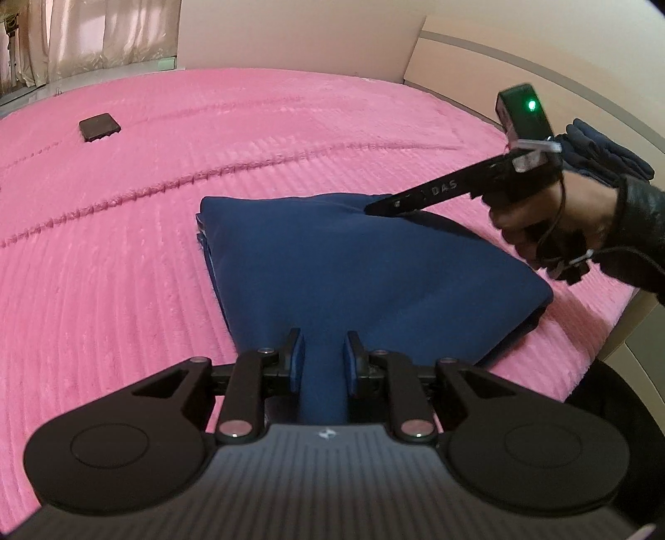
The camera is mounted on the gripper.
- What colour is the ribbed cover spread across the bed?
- Bright pink
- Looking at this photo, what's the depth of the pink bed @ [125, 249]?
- 22.4 cm
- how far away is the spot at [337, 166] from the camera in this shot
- 40.0 cm
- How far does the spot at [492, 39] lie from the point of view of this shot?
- 94.3 cm
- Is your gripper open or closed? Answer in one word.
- Open
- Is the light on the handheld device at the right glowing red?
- No, the light on the handheld device is glowing green.
